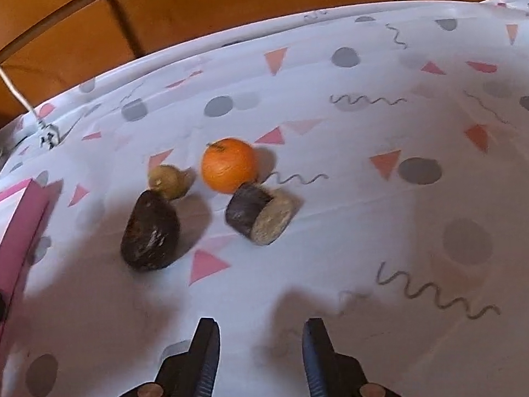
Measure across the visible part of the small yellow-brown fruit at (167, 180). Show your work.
Physical span ≈ 3.2 cm
Edge pixels: (150, 169), (186, 192)
Apparent span = √((186 - 150)² + (192 - 169)²) = 43 px
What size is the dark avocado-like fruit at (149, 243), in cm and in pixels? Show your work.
Physical span ≈ 4.8 cm
Edge pixels: (141, 272), (164, 197)
Apparent span = √((164 - 141)² + (272 - 197)²) = 78 px
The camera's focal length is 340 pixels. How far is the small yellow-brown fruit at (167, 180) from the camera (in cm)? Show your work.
Distance from the camera = focal length × physical span / apparent span = 340 × 3.2 / 43 = 25.3 cm
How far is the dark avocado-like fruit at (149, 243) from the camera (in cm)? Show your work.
Distance from the camera = focal length × physical span / apparent span = 340 × 4.8 / 78 = 20.9 cm
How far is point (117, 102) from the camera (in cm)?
40.3
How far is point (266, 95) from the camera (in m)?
0.312
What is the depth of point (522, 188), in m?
0.172
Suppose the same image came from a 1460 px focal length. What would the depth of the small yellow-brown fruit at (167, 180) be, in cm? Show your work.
Distance from the camera = focal length × physical span / apparent span = 1460 × 3.2 / 43 = 108.7 cm
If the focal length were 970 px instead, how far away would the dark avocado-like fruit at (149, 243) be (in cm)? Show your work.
Distance from the camera = focal length × physical span / apparent span = 970 × 4.8 / 78 = 59.7 cm
